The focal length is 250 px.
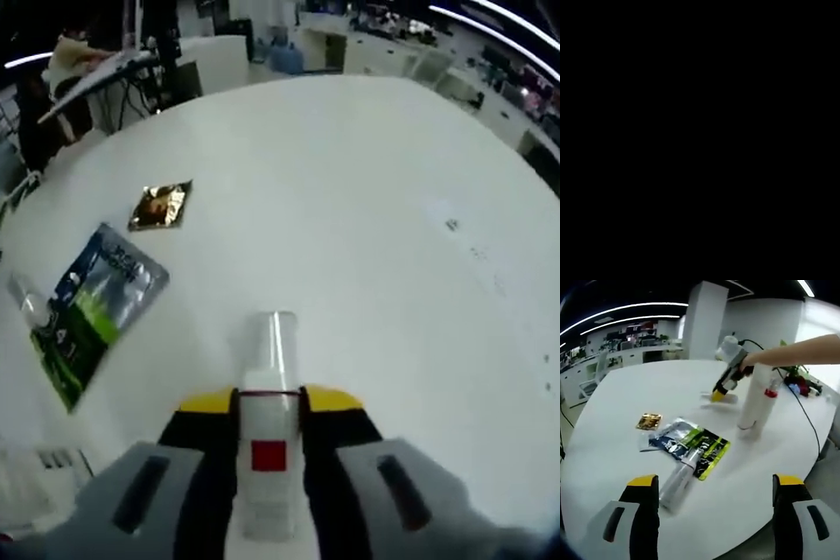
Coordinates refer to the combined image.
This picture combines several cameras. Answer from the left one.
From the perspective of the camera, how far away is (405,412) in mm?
135

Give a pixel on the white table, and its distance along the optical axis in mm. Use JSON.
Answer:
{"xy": [391, 234], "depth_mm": 203}

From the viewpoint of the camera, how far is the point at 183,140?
288 mm

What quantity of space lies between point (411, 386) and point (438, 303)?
74 millimetres

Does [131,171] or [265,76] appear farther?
[265,76]

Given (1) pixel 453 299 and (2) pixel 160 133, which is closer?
(1) pixel 453 299

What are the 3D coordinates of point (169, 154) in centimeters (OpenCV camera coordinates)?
(-14.6, -16.8, 27.2)

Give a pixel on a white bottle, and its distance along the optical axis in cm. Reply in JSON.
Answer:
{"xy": [268, 450], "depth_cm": 8.7}

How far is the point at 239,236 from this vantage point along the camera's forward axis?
0.203 metres

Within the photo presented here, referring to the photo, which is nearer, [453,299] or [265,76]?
[453,299]

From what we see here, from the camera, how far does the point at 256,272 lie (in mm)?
186

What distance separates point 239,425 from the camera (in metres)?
0.093

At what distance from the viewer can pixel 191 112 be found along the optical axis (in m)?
0.340

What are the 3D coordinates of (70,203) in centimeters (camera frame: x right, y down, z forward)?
(-30.4, -11.2, 24.6)

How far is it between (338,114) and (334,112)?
11mm

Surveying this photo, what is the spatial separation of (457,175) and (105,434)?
485 mm

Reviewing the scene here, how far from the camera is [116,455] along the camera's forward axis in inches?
4.56

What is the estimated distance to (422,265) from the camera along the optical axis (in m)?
0.188

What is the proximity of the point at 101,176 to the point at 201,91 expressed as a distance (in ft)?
5.476
